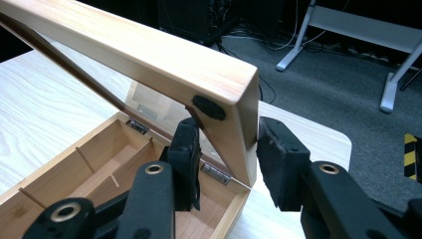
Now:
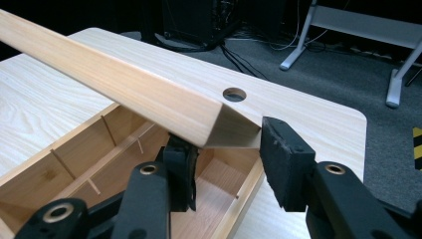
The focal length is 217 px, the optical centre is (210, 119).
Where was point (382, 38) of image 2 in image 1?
[380, 41]
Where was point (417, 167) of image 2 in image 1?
[406, 174]
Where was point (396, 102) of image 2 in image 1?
[390, 107]
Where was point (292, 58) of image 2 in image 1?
[288, 58]
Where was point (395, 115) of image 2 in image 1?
[388, 120]
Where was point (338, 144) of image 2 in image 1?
hidden
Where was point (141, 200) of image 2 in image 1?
on the gripper
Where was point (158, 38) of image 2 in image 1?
hidden
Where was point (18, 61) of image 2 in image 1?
out of view
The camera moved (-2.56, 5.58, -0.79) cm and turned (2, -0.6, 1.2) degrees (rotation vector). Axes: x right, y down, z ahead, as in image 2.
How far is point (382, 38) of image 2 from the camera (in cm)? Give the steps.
Same point in image 1: (380, 41)
Lens distortion: small
Without the rotation = (380, 41) rotated by (-2, 0.6, -1.2) degrees = (380, 45)
Parallax in y = 45 - 38 = 7 px, too small to triangulate
Depth by eye: about 155.7 cm
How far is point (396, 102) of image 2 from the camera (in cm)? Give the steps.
Same point in image 1: (390, 107)
Lens distortion: small
Without the rotation = (390, 107) rotated by (-2, 0.6, -1.2) degrees = (393, 111)
Parallax in y = 111 - 102 = 9 px, too small to triangulate
Depth by eye: about 138.7 cm
